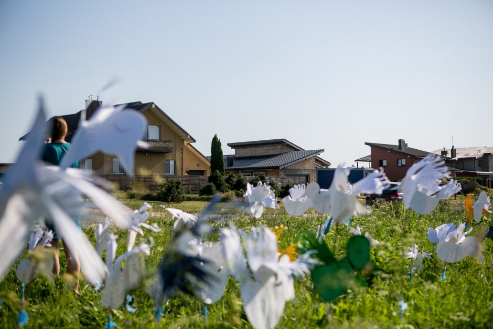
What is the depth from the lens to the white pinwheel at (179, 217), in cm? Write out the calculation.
Edge pixels: (162, 208), (195, 216)
Real span across the line of sight ~ 20.7 cm
Apparent span = sqrt((195 - 162)**2 + (216 - 208)**2) = 34 px
Focal length ~ 420 px
Distance from the camera = focal length * real span / apparent span = 420 * 20.7 / 34 = 255.7 cm
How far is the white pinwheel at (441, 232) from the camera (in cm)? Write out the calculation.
Edge pixels: (427, 237), (455, 228)
Real span across the line of sight ~ 20.7 cm
Apparent span = sqrt((455 - 427)**2 + (237 - 228)**2) = 29 px
Distance from the camera = focal length * real span / apparent span = 420 * 20.7 / 29 = 299.8 cm
